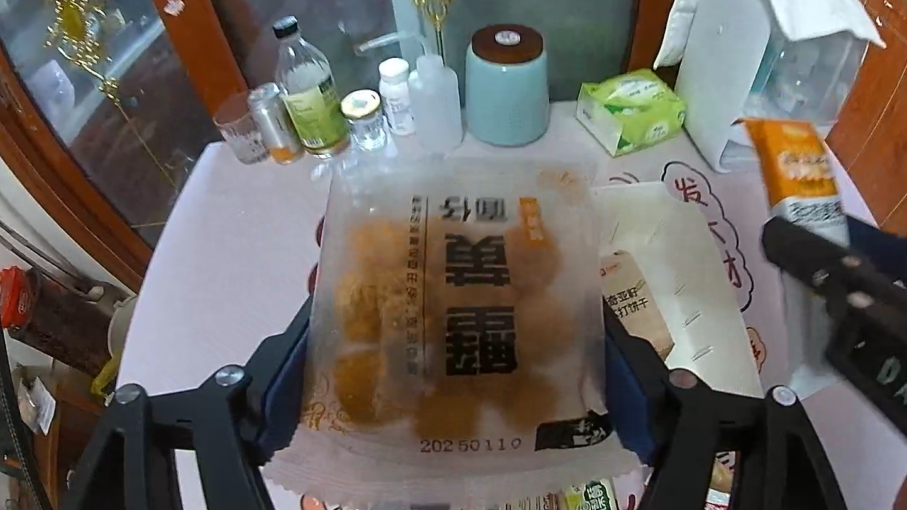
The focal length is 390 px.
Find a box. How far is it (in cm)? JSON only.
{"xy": [660, 250], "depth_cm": 38.2}
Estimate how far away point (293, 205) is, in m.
0.48
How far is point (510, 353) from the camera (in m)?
0.09
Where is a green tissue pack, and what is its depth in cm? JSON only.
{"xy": [633, 109], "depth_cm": 44.8}
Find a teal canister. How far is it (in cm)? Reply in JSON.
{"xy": [506, 86], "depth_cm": 43.7}
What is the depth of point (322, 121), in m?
0.48
